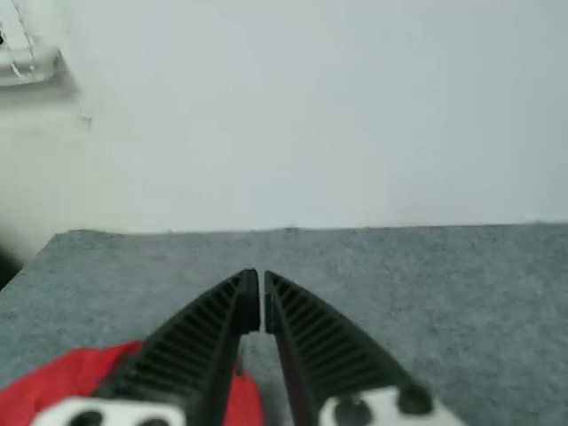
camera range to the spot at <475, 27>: 407 millimetres
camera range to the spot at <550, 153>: 468 millimetres
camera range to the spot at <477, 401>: 335 millimetres
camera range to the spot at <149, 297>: 489 millimetres
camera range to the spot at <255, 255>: 531 millimetres
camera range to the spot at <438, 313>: 415 millimetres
